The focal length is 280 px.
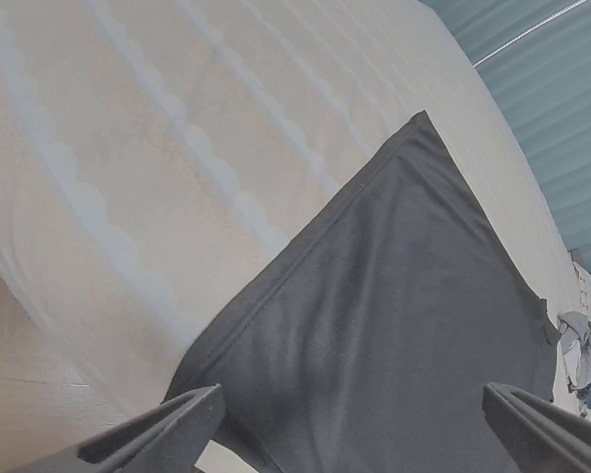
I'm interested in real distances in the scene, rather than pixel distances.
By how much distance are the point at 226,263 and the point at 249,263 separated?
0.56 inches

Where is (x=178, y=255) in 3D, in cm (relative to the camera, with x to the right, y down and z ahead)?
(-6.6, 1.0, 15.6)

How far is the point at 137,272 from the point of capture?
14.2 cm

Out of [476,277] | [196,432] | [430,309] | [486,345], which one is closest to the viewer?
[196,432]

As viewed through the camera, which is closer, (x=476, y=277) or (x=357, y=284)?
(x=357, y=284)

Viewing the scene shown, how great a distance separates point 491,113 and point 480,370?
94.2cm

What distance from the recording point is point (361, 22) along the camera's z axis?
40.2 cm

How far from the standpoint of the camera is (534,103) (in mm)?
1085

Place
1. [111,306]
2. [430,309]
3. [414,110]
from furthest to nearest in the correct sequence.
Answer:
[414,110], [430,309], [111,306]

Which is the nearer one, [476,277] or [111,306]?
[111,306]

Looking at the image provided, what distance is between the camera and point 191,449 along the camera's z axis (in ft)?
0.241

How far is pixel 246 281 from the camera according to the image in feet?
0.566

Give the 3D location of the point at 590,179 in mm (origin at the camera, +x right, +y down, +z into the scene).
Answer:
(1614, -354, 1039)

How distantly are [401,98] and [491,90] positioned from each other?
135.5 centimetres

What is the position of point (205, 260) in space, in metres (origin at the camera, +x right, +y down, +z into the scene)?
(-0.052, 0.014, 0.163)

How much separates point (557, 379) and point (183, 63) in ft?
2.832

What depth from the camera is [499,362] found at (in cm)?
28.6

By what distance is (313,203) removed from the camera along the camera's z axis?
21.9 cm

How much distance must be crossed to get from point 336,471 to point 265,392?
0.075m

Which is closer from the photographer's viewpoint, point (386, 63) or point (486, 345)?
point (486, 345)

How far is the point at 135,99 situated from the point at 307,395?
0.214 metres

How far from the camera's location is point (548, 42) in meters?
0.883

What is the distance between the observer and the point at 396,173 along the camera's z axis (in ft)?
0.930
